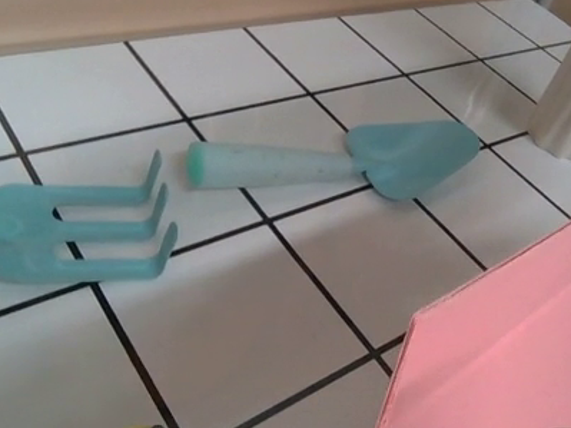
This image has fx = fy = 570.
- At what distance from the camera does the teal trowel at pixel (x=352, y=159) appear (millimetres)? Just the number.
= 361
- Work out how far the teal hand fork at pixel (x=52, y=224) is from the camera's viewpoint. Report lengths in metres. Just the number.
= 0.295
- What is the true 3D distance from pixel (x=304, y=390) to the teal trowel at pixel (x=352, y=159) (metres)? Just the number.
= 0.160
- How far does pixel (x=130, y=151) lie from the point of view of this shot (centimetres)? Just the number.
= 35.2
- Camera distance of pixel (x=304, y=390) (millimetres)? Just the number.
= 256
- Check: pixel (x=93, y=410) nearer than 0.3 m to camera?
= yes
